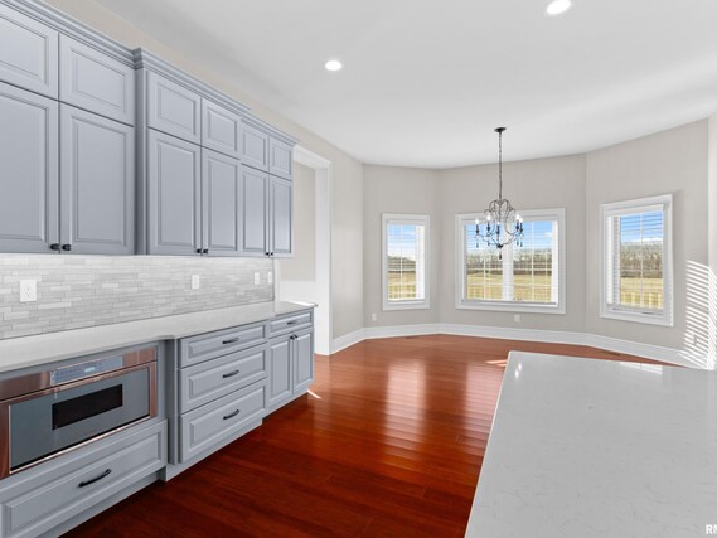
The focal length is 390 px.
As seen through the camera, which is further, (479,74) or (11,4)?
(479,74)

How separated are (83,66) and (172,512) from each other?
8.39 feet

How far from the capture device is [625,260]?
19.3ft

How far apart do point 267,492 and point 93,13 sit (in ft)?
10.8

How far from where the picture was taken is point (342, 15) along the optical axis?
108 inches

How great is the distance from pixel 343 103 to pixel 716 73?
3506mm

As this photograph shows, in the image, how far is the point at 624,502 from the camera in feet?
1.95

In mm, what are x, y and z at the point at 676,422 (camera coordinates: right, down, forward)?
(719, 349, 915)

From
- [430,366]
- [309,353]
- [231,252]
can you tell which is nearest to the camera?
[231,252]

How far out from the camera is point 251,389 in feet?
10.1

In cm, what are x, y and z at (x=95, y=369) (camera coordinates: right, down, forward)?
(-139, 53, 199)

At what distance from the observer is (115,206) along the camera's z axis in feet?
7.60

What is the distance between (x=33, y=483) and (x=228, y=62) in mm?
3212

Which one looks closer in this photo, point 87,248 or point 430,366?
point 87,248

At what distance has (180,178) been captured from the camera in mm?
2728

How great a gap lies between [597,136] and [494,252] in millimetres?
2317

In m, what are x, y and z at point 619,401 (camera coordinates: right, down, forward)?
(0.69, 0.35, 1.06)

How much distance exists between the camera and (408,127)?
5.05 metres

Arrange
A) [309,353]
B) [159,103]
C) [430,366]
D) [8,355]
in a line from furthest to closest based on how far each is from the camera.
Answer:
[430,366]
[309,353]
[159,103]
[8,355]

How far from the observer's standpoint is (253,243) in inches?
140

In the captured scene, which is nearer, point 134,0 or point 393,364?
point 134,0

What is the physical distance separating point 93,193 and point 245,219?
133cm

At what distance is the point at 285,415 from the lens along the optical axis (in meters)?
3.52
